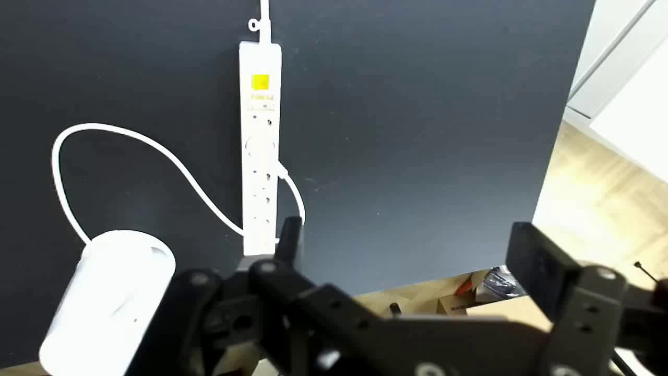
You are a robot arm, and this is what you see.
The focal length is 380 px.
Looking at the long white plastic power strip seen at 260,58 and the brown cardboard box seen at 448,302, the one further back is the brown cardboard box.
The yellow square seen at 260,82 is at a depth of 474 mm.
Compared with the spot at 405,110, the spot at 610,62 is farther from the lens by 397 mm.
The spot at 615,85 has a depth from the camera of 943 mm.
The segment joining the long white plastic power strip seen at 260,58 and the brown cardboard box seen at 448,302 has a length of 1858 mm.
